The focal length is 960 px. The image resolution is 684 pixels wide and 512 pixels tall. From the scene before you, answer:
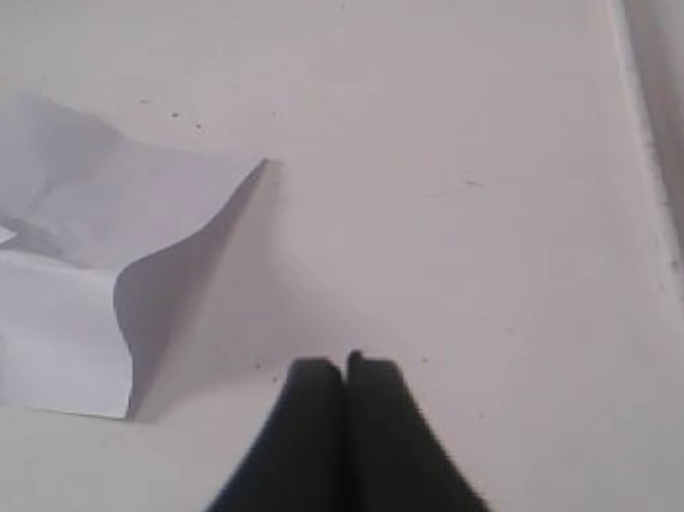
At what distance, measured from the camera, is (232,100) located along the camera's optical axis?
381mm

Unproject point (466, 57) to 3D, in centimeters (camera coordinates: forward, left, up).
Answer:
(39.5, -5.2, 8.3)

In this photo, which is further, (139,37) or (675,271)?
(139,37)

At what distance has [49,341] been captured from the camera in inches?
11.47

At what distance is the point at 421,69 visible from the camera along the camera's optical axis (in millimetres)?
391

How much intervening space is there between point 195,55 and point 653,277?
0.687 ft

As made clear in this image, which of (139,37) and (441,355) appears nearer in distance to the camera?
(441,355)

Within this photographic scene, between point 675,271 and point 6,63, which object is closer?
point 675,271

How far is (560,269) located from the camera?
0.313 meters

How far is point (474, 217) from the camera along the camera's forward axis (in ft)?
1.086

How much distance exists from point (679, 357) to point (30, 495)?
0.188m

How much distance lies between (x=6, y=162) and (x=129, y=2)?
124 millimetres

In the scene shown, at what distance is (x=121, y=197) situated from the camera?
338 mm

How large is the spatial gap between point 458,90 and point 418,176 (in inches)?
2.11

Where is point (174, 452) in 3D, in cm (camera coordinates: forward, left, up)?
(27.5, 4.7, -5.5)

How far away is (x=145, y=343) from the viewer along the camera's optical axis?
0.964 ft

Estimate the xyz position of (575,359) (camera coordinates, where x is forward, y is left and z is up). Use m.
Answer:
(0.289, -0.069, -0.030)

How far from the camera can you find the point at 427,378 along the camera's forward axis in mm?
287

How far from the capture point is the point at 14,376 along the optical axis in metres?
0.292
